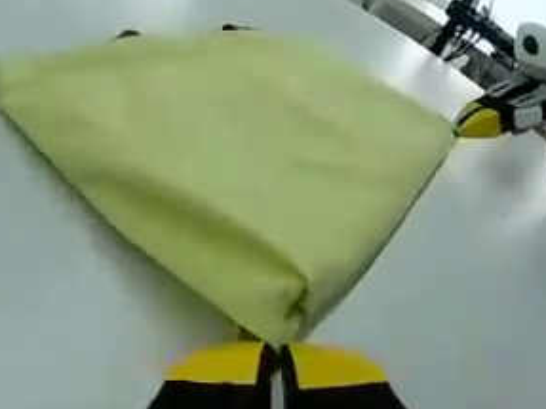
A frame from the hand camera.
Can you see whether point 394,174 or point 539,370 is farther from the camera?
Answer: point 394,174
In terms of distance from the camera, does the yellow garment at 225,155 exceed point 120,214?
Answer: yes
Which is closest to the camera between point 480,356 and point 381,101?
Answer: point 480,356
